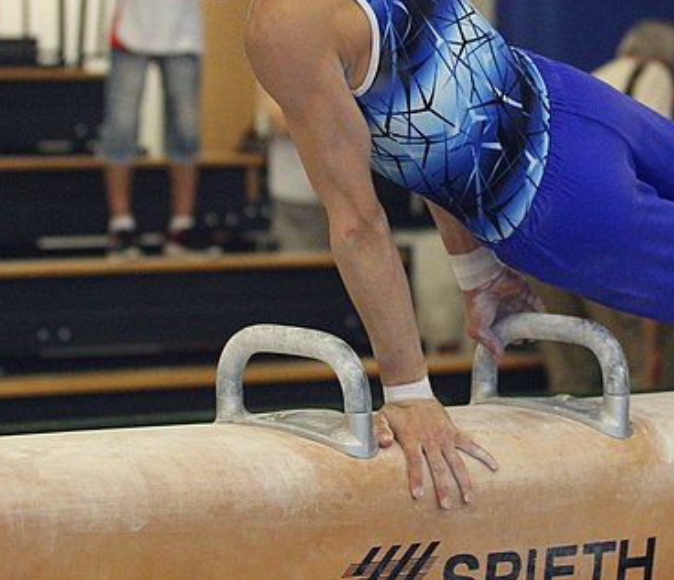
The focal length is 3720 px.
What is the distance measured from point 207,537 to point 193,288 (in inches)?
312

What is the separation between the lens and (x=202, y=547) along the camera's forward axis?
178 inches

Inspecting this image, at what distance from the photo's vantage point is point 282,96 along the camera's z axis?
460cm

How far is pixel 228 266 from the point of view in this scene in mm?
12498

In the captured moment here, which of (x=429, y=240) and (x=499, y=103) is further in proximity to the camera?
(x=429, y=240)

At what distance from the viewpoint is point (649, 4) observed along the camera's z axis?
14.7 meters

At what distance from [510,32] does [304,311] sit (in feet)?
7.70

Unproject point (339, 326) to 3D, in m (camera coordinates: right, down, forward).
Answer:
(0.01, 0.13, 12.77)

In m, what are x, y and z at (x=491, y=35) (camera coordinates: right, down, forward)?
(0.21, -0.34, 4.95)

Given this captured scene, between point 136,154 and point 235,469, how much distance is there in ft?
29.5

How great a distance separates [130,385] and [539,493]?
6.65 m

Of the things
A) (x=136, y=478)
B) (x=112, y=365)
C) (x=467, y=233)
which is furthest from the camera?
(x=112, y=365)

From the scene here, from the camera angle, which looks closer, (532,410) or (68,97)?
(532,410)

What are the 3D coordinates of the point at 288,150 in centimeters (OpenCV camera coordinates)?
(-17, -49, 1317)

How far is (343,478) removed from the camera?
4645 millimetres

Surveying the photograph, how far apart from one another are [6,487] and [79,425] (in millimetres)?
3515

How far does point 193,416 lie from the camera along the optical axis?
7628mm

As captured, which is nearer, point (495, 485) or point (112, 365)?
point (495, 485)

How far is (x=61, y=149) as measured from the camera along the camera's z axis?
557 inches

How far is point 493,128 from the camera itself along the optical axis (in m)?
4.88

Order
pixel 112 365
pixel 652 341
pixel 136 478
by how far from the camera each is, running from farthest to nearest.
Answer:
1. pixel 112 365
2. pixel 652 341
3. pixel 136 478

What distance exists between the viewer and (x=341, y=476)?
15.2 feet

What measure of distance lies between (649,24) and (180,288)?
204 cm
